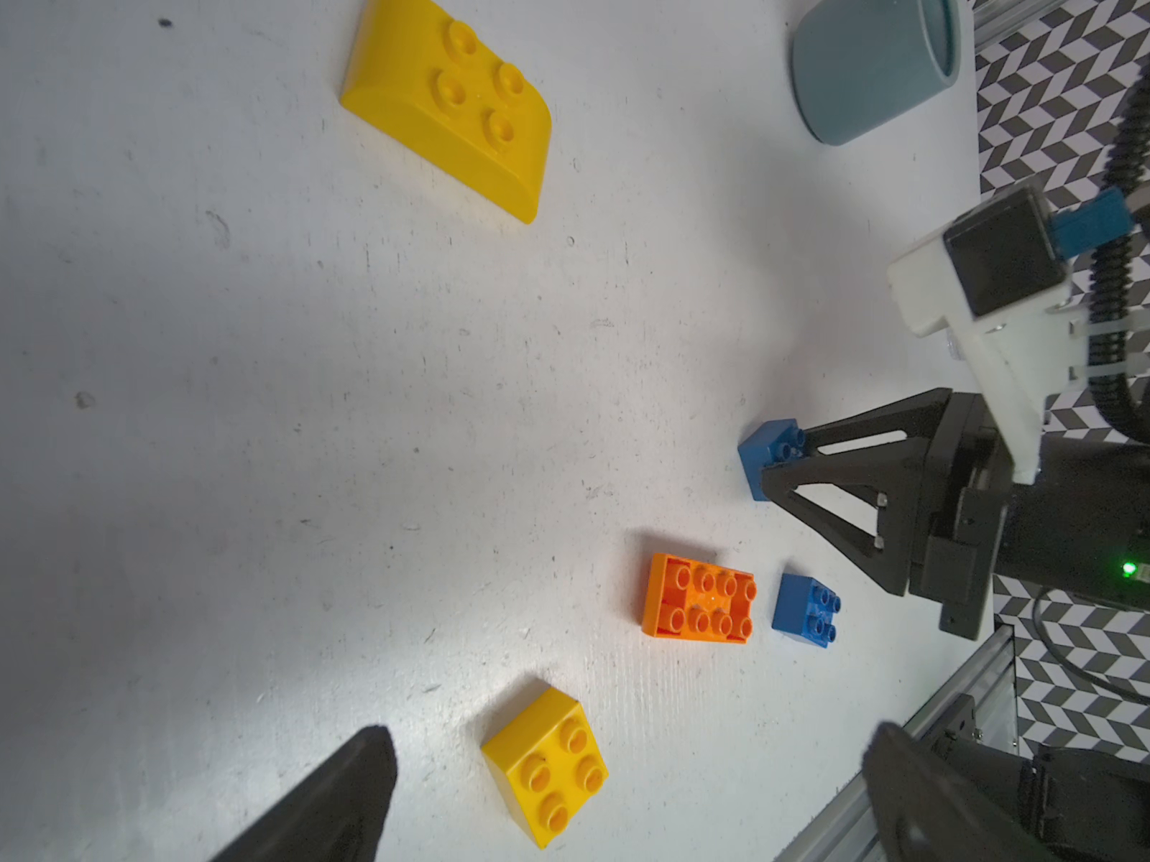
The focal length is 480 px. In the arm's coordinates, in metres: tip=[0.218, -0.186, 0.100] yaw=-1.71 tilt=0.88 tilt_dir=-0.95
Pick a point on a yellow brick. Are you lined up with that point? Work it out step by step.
Yellow brick: at (545, 761)
Where the gripper would land, going straight down: (431, 641)
Error right in the picture ≈ 0.034 m
Error up in the picture ≈ -0.039 m
Picture right, in the arm's axes = (cos(yaw), sin(yaw)) = (cos(-1.71), sin(-1.71)) = (-0.139, -0.990)
Picture up, in the arm's axes = (-sin(yaw), cos(yaw)) = (0.990, -0.139)
Move = error right * picture right + error up * picture up = 0.034 * (-0.139, -0.990) + (-0.039) * (0.990, -0.139) = (-0.043, -0.028) m
Goal = tip + move = (0.218, -0.186) + (-0.043, -0.028) = (0.175, -0.214) m
Length of the move = sqrt((-0.043)^2 + (-0.028)^2) = 0.051 m
Lined up (within 0.02 m)? 0.051 >= 0.02, so no
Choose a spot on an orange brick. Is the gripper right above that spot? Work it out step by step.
Orange brick: at (699, 597)
Where the gripper would land, going straight down: (431, 641)
Error right in the picture ≈ 0.118 m
Error up in the picture ≈ 0.002 m
Picture right, in the arm's axes = (cos(yaw), sin(yaw)) = (cos(-1.71), sin(-1.71)) = (-0.139, -0.990)
Picture up, in the arm's axes = (-sin(yaw), cos(yaw)) = (0.990, -0.139)
Move = error right * picture right + error up * picture up = 0.118 * (-0.139, -0.990) + 0.002 * (0.990, -0.139) = (-0.014, -0.117) m
Goal = tip + move = (0.218, -0.186) + (-0.014, -0.117) = (0.204, -0.303) m
Length of the move = sqrt((-0.014)^2 + (-0.117)^2) = 0.118 m
Lined up (within 0.02 m)? 0.118 >= 0.02, so no
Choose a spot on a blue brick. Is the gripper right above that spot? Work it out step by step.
Blue brick: at (809, 603)
Where the gripper would land, going straight down: (431, 641)
Error right in the picture ≈ 0.212 m
Error up in the picture ≈ -0.011 m (measured in the arm's xy plane; from this camera angle, the point appears above the landing spot)
Picture right, in the arm's axes = (cos(yaw), sin(yaw)) = (cos(-1.71), sin(-1.71)) = (-0.139, -0.990)
Picture up, in the arm's axes = (-sin(yaw), cos(yaw)) = (0.990, -0.139)
Move = error right * picture right + error up * picture up = 0.212 * (-0.139, -0.990) + (-0.011) * (0.990, -0.139) = (-0.040, -0.208) m
Goal = tip + move = (0.218, -0.186) + (-0.040, -0.208) = (0.178, -0.394) m
Length of the move = sqrt((-0.040)^2 + (-0.208)^2) = 0.212 m
Lined up (within 0.02 m)? 0.212 >= 0.02, so no
